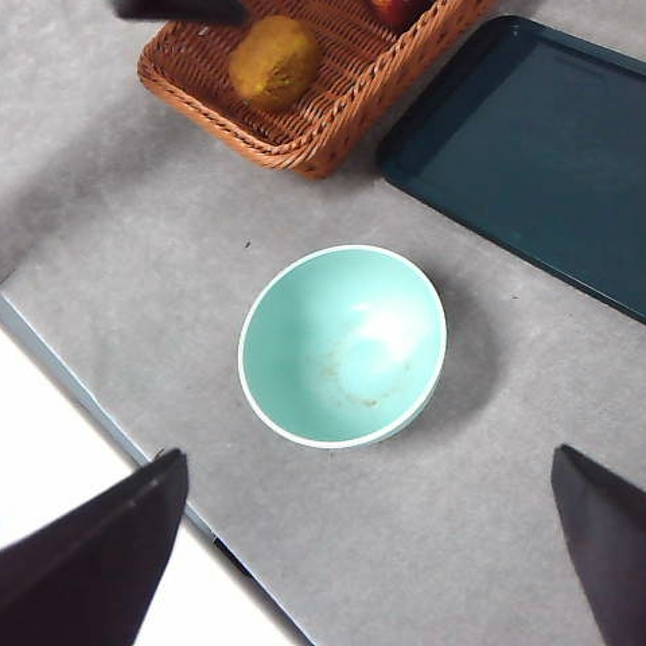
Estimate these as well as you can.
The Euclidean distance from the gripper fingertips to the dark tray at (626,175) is 334 mm.
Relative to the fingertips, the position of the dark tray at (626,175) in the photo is higher.
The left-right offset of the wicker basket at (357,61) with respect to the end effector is 10 mm left.
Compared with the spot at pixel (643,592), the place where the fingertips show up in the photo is higher.
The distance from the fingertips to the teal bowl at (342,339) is 271 mm.
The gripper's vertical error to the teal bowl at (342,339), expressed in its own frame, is 81 mm down.
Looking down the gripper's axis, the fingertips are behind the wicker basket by 419 mm.
